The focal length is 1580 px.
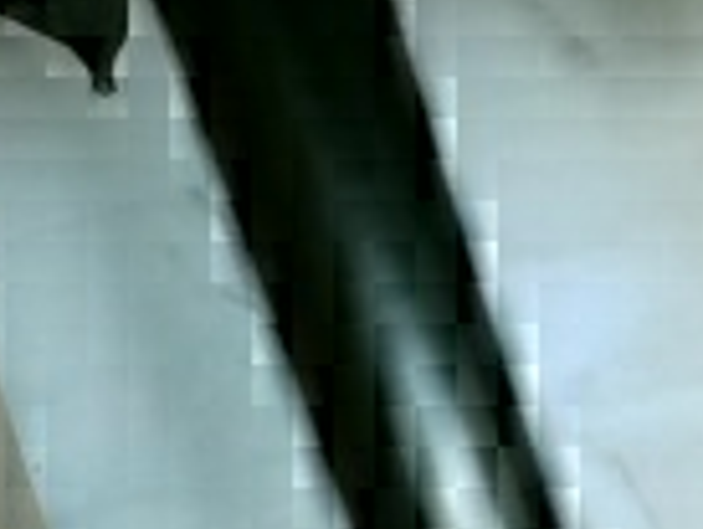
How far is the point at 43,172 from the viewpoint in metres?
0.23

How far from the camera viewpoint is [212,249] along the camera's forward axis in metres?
0.23

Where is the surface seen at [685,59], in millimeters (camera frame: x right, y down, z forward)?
(47, -29, 235)

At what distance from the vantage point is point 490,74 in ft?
0.77

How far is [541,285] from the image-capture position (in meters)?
0.23

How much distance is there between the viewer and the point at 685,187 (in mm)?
236

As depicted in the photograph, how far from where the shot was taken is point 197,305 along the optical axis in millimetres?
234

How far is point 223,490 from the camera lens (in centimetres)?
23.4

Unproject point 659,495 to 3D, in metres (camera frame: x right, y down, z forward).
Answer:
(0.045, 0.034, 0.236)

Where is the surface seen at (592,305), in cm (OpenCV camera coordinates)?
(3.5, 0.6, 23.5)

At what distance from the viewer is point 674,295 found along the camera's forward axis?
0.24 meters

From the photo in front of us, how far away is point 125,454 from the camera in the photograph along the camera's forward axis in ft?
0.76
